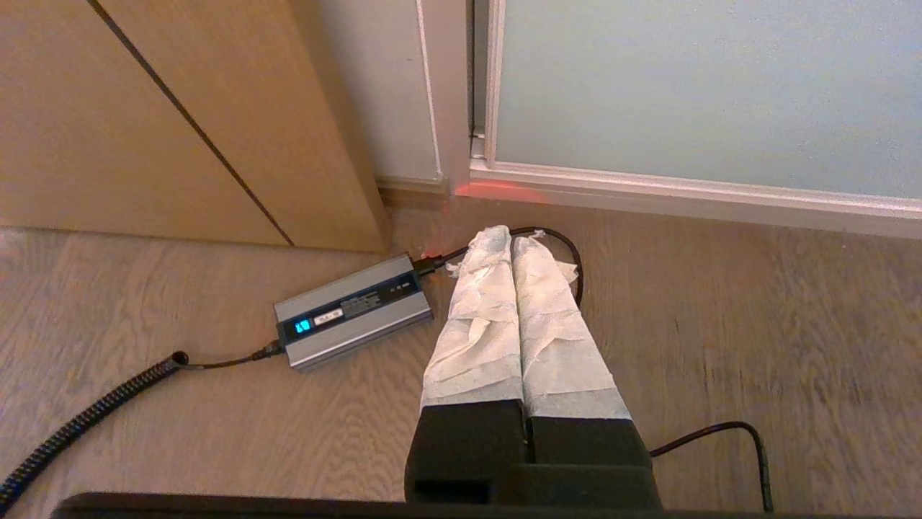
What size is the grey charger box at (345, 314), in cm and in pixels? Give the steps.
Physical size ≈ 21.0 cm
Edge pixels: (279, 341), (420, 286)
Size in pixels = sqrt((420 - 279)^2 + (341 - 286)^2) = 151 px
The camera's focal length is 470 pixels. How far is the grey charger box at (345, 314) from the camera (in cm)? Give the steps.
Distance from the camera = focal length * physical size / size in pixels = 470 * 21.0 / 151 = 65.4 cm
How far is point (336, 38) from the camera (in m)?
0.499
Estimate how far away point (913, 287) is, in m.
0.725
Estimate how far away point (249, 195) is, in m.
0.607
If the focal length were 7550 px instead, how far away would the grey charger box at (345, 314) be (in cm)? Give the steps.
Distance from the camera = focal length * physical size / size in pixels = 7550 * 21.0 / 151 = 1050.0 cm
